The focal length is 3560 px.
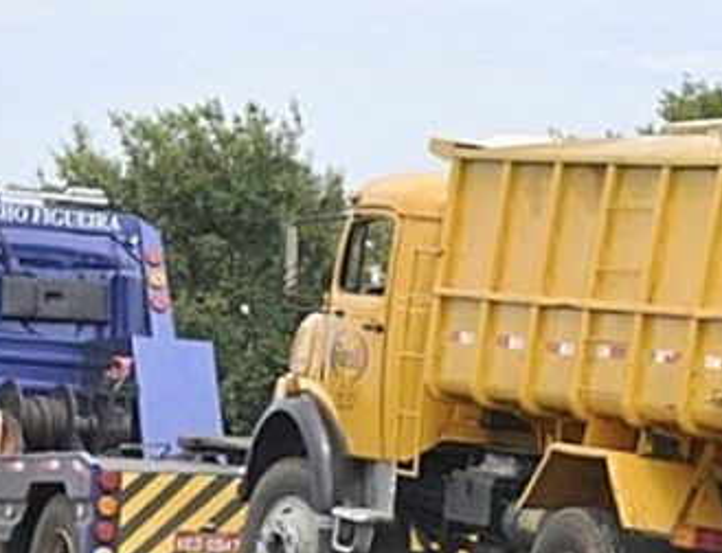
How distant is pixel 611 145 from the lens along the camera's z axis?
19.0 metres

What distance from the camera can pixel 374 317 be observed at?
21.0m

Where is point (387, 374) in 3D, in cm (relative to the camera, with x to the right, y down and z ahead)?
(15, 57, 2081)

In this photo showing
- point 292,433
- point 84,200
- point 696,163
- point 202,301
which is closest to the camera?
point 696,163

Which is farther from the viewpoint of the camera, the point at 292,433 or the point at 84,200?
the point at 84,200

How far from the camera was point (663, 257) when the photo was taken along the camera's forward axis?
18.3 meters

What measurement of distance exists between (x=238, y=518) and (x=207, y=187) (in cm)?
3448

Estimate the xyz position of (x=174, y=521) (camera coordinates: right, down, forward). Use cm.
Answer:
(-119, 156, 2271)

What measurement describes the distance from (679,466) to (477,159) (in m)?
2.39

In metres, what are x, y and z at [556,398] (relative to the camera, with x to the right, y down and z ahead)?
(1.05, 0.65, 19.06)

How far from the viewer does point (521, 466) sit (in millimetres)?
20233

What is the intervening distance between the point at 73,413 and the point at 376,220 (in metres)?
5.20

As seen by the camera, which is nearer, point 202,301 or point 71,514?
point 71,514

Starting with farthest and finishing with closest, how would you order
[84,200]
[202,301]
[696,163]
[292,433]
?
[202,301] → [84,200] → [292,433] → [696,163]

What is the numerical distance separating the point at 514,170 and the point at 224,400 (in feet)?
100

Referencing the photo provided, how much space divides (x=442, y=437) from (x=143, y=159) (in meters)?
37.8

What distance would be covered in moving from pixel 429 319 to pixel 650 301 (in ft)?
8.00

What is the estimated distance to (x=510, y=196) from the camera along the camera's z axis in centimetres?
1967

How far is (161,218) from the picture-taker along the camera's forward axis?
57.5 metres

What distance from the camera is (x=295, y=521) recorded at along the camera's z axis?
70.4 ft

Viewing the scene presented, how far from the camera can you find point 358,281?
2134cm

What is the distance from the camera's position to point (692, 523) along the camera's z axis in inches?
727

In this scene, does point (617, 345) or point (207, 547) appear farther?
point (207, 547)
